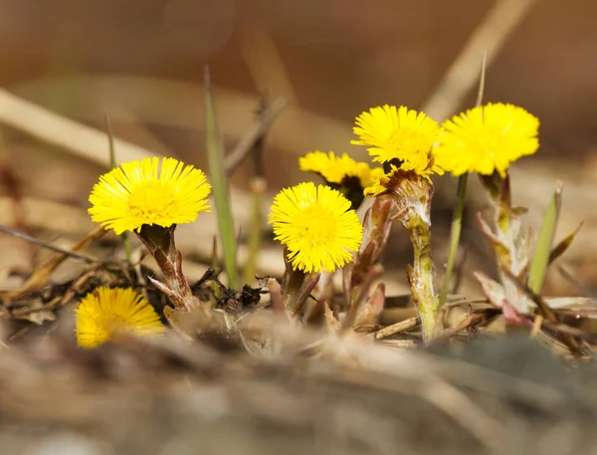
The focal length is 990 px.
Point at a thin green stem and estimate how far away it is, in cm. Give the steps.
Pixel: (454, 236)
Opposite edges: (440, 307), (465, 173)
Span in pixels = sqrt((465 - 440)**2 + (307 - 173)**2) = 136 px
Actual span ~ 3.0 cm
Depth = focal length * actual span / span in pixels = 990 * 3.0 / 136 = 21.8 cm
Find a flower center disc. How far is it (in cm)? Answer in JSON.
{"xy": [151, 201], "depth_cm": 19.5}
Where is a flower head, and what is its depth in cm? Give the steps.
Pixel: (149, 195)
Opposite edges: (91, 202), (210, 186)
Span in pixels = sqrt((210 - 91)**2 + (202 - 186)**2) = 120 px
Actual span ~ 2.4 cm
Depth = focal length * actual span / span in pixels = 990 * 2.4 / 120 = 19.8 cm
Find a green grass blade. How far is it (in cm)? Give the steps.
Pixel: (220, 186)
Opposite edges: (206, 67), (234, 286)
Span in pixels = sqrt((234 - 206)**2 + (286 - 67)**2) = 221 px
Actual span ~ 5.2 cm
Depth = focal length * actual span / span in pixels = 990 * 5.2 / 221 = 23.3 cm
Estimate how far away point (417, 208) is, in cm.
20.7
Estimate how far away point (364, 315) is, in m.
0.21
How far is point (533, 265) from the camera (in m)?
0.21
